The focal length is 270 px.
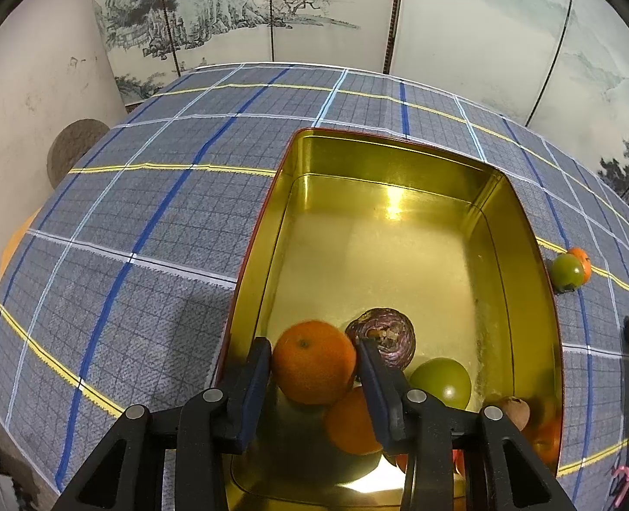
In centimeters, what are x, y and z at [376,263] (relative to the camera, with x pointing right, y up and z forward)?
(4.2, -0.5, 17.7)

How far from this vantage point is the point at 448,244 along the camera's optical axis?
18.8 centimetres

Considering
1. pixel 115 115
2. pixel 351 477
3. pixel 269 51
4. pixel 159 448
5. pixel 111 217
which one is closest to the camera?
pixel 159 448

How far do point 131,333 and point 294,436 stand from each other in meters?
0.125

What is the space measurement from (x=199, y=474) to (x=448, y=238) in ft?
0.688

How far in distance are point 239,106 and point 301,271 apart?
266 millimetres

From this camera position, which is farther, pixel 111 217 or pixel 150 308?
pixel 111 217

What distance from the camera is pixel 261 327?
0.148m

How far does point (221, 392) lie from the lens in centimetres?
7.5

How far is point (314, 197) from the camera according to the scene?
20.6 cm

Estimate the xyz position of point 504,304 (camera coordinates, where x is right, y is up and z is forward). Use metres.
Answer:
(0.144, -0.034, 0.162)

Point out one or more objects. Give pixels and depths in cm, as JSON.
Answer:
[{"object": "smooth green fruit", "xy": [441, 382], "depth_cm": 10.4}, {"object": "gold-lined rectangular metal tin", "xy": [397, 190], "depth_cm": 21.6}, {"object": "round orange mandarin", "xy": [314, 361], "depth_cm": 9.7}]

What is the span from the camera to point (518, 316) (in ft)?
0.464

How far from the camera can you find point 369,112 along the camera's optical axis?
30.0 centimetres

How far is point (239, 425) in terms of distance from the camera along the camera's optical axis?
0.208 ft

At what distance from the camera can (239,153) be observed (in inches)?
9.60

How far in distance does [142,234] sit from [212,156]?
4.16 inches

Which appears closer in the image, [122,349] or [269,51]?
[122,349]
